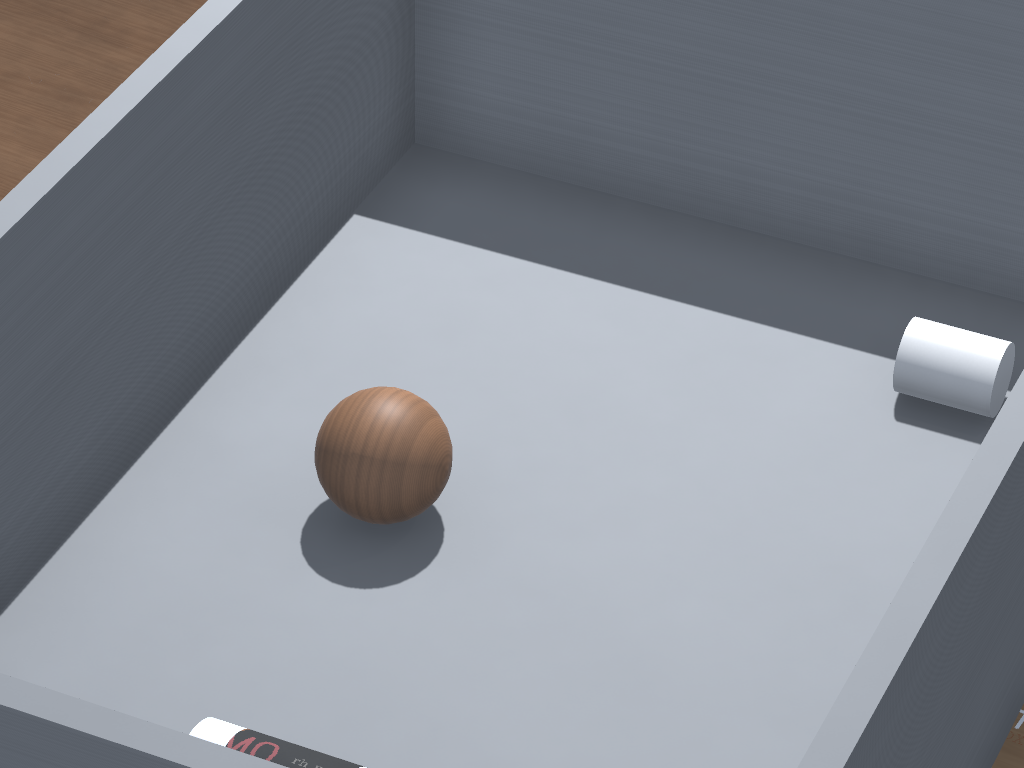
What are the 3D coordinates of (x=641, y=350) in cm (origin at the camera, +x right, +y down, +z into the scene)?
(5.7, -1.5, 156.0)

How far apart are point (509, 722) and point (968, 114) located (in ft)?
1.22

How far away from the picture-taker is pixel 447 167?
1.68 meters

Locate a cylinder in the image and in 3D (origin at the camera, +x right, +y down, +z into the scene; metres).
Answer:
(953,367), at (0.189, -0.007, 1.509)

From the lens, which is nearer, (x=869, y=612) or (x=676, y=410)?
(x=869, y=612)

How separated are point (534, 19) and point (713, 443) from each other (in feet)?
0.78

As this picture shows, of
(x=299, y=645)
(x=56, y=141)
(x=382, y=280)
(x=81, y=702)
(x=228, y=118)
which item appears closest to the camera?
(x=81, y=702)

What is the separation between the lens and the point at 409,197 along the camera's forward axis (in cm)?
165.5

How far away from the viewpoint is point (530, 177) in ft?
5.48

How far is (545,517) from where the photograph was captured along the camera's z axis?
4.805ft

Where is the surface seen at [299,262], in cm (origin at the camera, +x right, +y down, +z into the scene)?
(-9.6, -5.5, 160.0)

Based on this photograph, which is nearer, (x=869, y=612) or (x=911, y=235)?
(x=869, y=612)

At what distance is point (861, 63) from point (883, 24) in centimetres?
2.4

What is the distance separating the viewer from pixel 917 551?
1451 mm

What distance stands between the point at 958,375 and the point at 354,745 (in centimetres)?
32.8

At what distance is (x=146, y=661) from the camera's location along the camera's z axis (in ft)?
4.55

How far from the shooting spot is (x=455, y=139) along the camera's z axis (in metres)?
1.68

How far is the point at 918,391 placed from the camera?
1.52 meters
